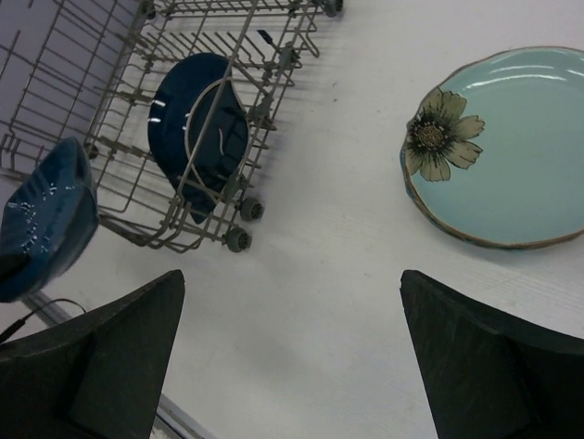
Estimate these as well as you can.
From the camera, how far is the spot at x=129, y=78? [mm] Return JSON.
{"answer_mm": 751}
depth of the rack seen at x=114, y=97
[mm] Return JSON.
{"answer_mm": 765}
What's the distance between the spot at x=184, y=326 and the rack seen at x=114, y=97? [mm] Return JSON.
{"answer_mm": 516}
Compared with the spot at x=389, y=370, is the spot at x=513, y=204 farther from the camera? Return JSON.
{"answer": false}
The spot at x=177, y=403 from the spot at x=238, y=30, distance? [mm] Return JSON.
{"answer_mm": 601}
Can you tell how far the spot at x=184, y=326 is from the camera? [mm] Return JSON.
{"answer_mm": 544}
I want to know how far the spot at x=230, y=426 is from the camera. [mm] Return JSON.
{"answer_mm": 466}
Depth to the spot at x=238, y=30, please. [mm] Return JSON.
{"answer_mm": 625}
